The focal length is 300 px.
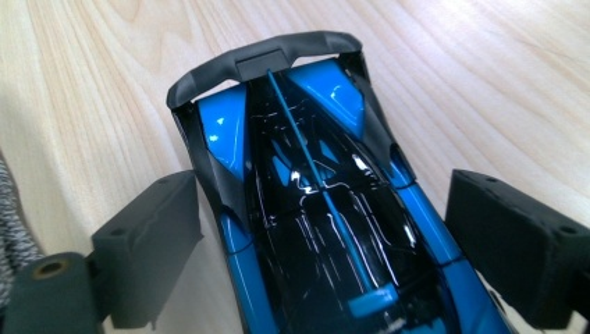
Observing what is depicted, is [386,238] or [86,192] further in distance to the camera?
[86,192]

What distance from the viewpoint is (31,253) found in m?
0.11

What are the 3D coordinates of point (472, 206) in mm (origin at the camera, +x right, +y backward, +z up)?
(46, -78, -10)

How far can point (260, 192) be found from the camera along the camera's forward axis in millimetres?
90

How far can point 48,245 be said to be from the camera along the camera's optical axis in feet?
0.36

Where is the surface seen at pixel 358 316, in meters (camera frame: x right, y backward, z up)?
(0.016, -0.076, -0.038)

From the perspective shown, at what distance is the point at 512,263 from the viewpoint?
0.07 meters

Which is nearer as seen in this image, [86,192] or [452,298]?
[452,298]

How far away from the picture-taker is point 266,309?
8.0 centimetres

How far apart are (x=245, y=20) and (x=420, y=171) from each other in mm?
117

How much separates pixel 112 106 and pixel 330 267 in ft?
0.40

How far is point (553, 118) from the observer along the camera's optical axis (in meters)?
0.13

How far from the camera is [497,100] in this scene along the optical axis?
13.5 centimetres

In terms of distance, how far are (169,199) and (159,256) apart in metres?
0.01

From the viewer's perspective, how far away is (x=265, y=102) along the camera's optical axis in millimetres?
102

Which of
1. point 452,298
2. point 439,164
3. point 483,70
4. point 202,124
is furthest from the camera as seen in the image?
point 483,70

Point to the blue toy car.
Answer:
(313, 209)

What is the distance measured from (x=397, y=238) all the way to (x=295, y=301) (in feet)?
0.11
